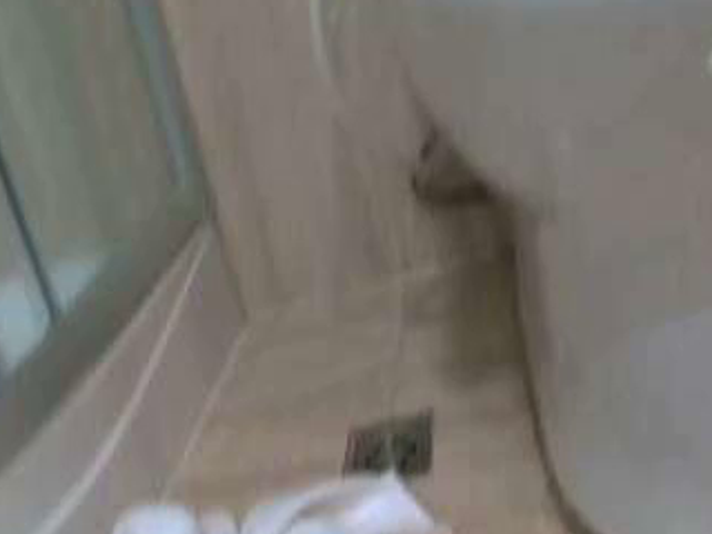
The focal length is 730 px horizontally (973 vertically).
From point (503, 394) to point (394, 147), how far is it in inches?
13.55

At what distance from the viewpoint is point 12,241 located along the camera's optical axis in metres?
0.717

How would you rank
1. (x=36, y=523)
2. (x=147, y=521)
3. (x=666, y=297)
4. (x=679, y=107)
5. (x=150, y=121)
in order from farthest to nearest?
(x=150, y=121) → (x=36, y=523) → (x=147, y=521) → (x=666, y=297) → (x=679, y=107)

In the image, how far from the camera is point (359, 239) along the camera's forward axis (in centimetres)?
107.1

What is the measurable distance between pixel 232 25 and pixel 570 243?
0.679 meters

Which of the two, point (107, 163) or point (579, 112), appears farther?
point (107, 163)

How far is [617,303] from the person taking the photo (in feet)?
1.519

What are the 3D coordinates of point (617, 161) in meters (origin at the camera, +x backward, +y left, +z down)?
(-0.388, -0.142, -0.043)

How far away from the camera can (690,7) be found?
12.42 inches

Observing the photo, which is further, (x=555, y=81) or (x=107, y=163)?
(x=107, y=163)

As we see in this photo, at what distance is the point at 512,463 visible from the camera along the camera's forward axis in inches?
27.59

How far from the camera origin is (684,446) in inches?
18.97

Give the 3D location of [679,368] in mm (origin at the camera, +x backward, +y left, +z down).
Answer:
(-468, -217, 50)

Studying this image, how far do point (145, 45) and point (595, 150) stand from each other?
792 mm

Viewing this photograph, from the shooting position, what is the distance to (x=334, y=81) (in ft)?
3.181

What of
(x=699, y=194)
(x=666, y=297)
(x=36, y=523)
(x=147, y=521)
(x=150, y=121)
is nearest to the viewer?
(x=699, y=194)

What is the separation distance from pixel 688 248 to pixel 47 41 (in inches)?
35.57

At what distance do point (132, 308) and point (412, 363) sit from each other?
1.122 feet

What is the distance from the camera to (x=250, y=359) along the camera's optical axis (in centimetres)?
104.3

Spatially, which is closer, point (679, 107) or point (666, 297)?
point (679, 107)

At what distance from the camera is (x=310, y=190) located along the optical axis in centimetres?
106.3

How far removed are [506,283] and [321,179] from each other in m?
0.287

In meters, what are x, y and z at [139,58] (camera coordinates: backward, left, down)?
(-1.038, 0.300, -0.216)
